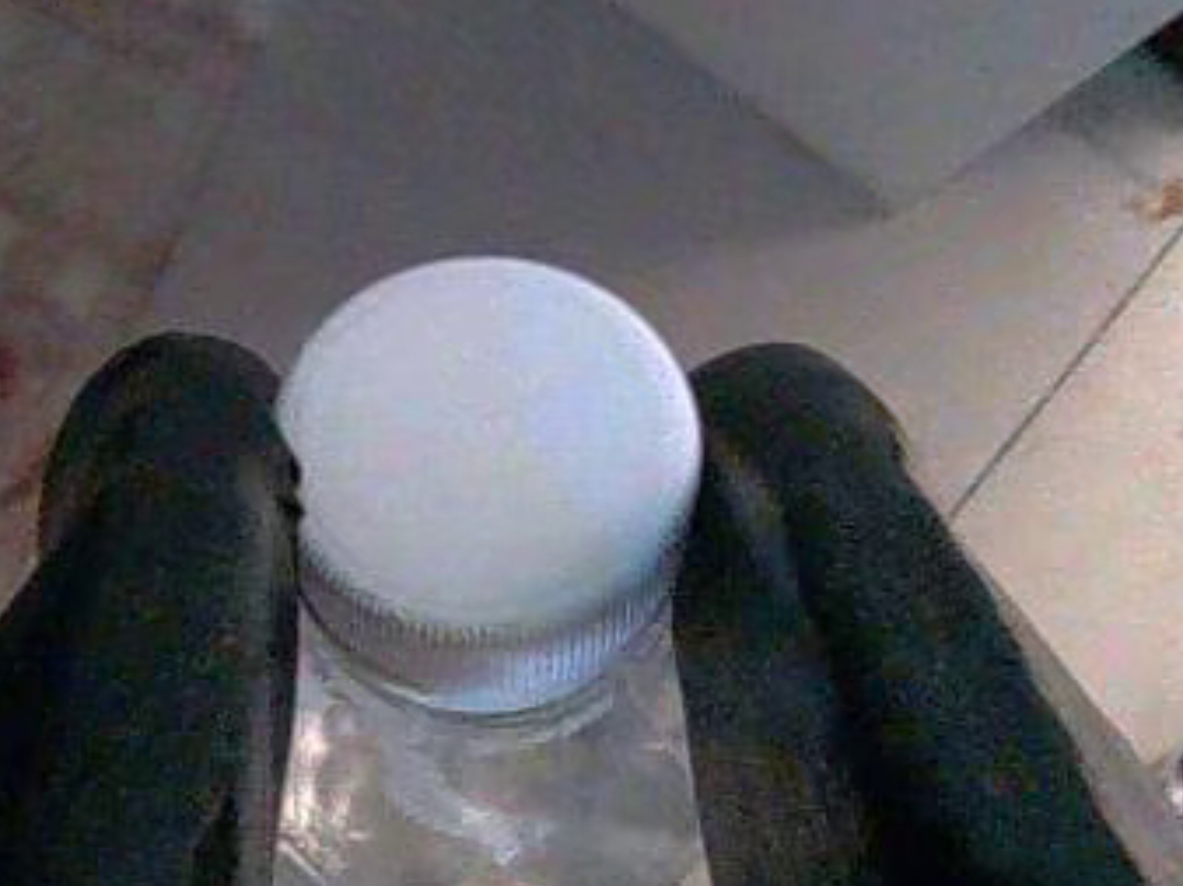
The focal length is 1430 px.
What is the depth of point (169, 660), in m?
0.07
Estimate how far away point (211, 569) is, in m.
0.07
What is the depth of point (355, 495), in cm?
8.9
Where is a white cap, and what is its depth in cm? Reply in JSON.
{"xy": [491, 421], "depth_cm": 9.1}
